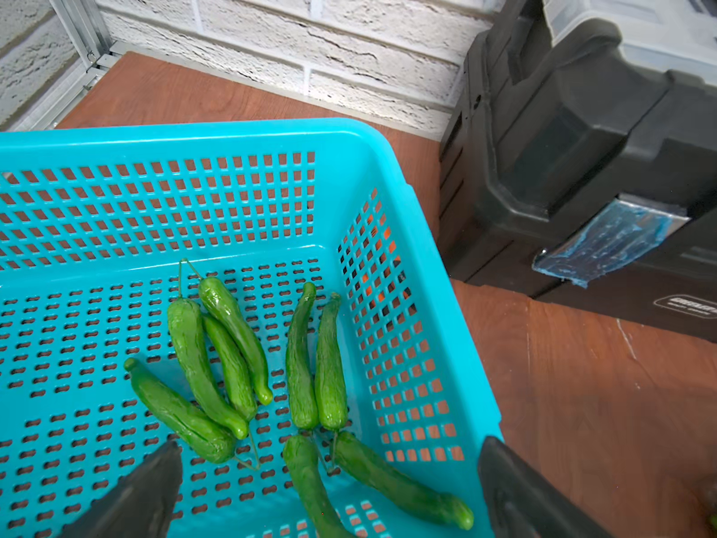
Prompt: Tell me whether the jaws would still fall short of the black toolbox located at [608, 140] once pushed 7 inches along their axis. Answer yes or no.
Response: No

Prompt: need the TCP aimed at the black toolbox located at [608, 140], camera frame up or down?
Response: up

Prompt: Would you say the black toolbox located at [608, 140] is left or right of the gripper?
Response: right

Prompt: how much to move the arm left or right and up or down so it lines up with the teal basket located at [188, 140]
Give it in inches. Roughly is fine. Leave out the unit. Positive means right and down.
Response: -4, -3

